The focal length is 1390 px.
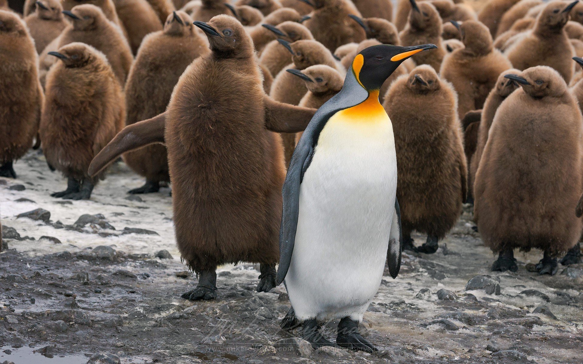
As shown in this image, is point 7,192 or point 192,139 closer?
point 192,139

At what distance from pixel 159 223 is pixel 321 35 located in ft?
24.9

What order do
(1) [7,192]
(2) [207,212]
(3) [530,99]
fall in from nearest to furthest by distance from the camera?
(2) [207,212] < (3) [530,99] < (1) [7,192]

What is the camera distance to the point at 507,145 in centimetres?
924

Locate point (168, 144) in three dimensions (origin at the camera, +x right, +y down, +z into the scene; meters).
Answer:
(-0.64, -0.20, 7.30)

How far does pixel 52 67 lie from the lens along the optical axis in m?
12.1

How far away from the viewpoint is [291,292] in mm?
6414

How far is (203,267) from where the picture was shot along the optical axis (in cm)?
729

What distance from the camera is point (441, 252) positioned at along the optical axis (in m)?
10.5

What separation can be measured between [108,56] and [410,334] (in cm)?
807

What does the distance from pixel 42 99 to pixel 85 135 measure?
1288 millimetres

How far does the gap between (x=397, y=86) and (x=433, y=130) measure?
69cm

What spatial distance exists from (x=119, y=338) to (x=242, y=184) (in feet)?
4.63

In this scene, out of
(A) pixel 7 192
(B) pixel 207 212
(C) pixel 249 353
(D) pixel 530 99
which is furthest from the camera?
(A) pixel 7 192

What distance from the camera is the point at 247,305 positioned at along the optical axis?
6.88 m

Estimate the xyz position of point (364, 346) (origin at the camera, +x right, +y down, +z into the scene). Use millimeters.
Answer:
(315, 710, 6012)

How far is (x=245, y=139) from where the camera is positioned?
7137mm

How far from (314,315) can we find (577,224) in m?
3.36

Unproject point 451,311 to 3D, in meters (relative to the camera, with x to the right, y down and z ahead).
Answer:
(0.84, 0.68, 7.29)

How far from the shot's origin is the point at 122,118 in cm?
1219

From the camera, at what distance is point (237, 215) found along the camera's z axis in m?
7.05

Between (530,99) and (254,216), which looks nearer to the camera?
(254,216)

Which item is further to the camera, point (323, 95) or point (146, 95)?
point (146, 95)
